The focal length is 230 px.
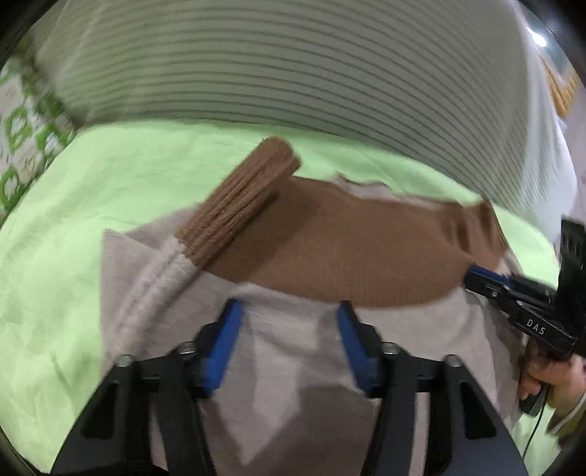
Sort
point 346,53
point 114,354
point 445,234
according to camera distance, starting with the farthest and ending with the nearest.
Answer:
1. point 445,234
2. point 346,53
3. point 114,354

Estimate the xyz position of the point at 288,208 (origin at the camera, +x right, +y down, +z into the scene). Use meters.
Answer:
(-0.001, -0.025, 0.157)

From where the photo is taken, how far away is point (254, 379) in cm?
10.2

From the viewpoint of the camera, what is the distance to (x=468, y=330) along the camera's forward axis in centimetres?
13.7

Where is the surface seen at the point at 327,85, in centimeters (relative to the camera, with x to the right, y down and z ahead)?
(3.3, -13.9, 16.0)

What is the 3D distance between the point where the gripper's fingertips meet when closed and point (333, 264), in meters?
0.04

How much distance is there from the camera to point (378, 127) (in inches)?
7.71

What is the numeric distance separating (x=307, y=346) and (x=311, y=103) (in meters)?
0.19

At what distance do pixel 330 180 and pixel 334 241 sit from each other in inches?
2.45

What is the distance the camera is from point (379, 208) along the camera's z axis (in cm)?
18.0

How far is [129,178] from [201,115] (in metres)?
0.09

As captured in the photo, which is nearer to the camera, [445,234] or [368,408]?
[368,408]

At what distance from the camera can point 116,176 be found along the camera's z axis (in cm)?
14.7

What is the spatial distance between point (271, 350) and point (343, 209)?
0.371 feet

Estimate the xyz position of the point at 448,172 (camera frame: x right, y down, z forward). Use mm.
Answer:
(215, -98, 243)

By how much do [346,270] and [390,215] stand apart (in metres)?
0.07

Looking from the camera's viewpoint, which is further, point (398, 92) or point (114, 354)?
point (398, 92)

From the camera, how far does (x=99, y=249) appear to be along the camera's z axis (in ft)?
0.40

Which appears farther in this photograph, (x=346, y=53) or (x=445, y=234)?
(x=445, y=234)

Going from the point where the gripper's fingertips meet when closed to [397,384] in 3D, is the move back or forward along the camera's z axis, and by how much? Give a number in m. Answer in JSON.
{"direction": "back", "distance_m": 0.074}

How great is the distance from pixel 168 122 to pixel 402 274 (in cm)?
25.2

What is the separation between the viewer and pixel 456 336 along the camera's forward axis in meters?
0.14

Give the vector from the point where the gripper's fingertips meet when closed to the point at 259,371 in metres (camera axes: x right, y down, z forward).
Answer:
(-0.016, 0.032, -0.025)

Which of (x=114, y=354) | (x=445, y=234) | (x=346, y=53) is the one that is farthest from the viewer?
(x=445, y=234)

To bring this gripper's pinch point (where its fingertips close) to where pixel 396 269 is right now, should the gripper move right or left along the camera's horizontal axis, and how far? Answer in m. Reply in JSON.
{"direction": "right", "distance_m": 0.079}

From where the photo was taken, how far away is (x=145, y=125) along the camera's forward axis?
0.18 m

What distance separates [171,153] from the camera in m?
0.17
